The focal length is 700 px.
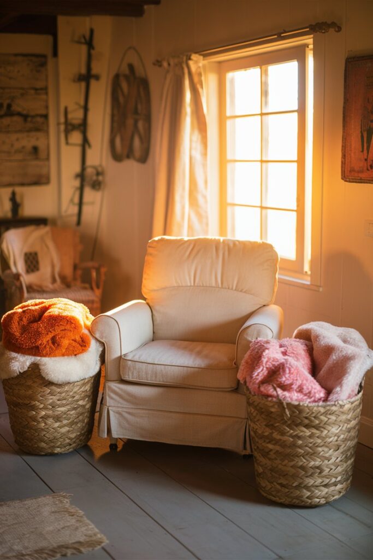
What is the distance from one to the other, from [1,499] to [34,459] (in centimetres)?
41

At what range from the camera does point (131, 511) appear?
274cm

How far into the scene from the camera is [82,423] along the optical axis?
3.29 meters

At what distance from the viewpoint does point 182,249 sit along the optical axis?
372 centimetres

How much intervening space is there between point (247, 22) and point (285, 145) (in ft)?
2.47

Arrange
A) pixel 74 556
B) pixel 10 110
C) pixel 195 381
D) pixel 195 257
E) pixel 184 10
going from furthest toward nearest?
pixel 10 110, pixel 184 10, pixel 195 257, pixel 195 381, pixel 74 556

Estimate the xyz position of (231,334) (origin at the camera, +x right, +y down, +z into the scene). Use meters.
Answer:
(0.23, 0.27, 3.50)

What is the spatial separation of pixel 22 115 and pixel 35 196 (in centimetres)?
64

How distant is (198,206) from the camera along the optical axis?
179 inches

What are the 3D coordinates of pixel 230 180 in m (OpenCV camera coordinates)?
(0.29, -0.66, 4.63)

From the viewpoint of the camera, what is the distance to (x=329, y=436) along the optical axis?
265cm

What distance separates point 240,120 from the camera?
447 centimetres

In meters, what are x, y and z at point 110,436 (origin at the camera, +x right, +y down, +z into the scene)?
(-0.36, 0.73, 3.29)

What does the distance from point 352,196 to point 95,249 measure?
9.67 ft

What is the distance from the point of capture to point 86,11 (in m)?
4.73

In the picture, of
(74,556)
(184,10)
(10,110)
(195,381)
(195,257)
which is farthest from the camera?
(10,110)

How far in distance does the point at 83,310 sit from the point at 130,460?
76 centimetres

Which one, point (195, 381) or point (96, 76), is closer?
point (195, 381)

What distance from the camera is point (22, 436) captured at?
10.6 ft

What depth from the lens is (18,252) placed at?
5121 millimetres

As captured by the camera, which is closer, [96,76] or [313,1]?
[313,1]

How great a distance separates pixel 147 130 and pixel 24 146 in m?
1.11
